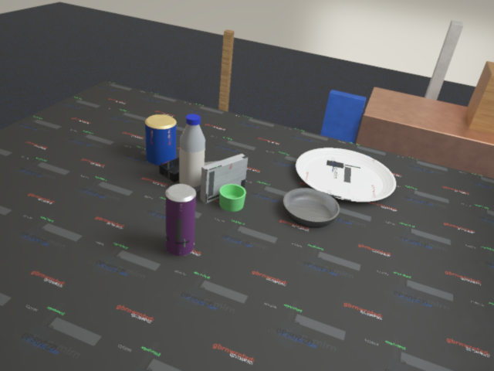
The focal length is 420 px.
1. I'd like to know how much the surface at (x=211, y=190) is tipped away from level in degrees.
90
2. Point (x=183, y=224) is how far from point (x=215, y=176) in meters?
0.20
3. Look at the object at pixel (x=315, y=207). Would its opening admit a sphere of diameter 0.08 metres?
Yes.
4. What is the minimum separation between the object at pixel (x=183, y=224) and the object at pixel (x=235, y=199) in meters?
0.13
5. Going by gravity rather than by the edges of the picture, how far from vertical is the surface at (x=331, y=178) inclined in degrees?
90
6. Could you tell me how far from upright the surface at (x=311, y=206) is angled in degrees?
90
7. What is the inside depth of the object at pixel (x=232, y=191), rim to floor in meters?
0.03
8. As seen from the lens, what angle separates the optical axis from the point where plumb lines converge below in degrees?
57
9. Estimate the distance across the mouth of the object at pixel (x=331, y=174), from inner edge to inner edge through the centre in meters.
0.24
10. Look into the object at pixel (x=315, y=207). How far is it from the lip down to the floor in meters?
0.02
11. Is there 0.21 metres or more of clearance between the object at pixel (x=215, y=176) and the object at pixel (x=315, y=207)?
No.
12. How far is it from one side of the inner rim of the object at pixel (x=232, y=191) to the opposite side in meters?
0.05
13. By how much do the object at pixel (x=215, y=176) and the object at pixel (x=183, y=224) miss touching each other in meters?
0.13
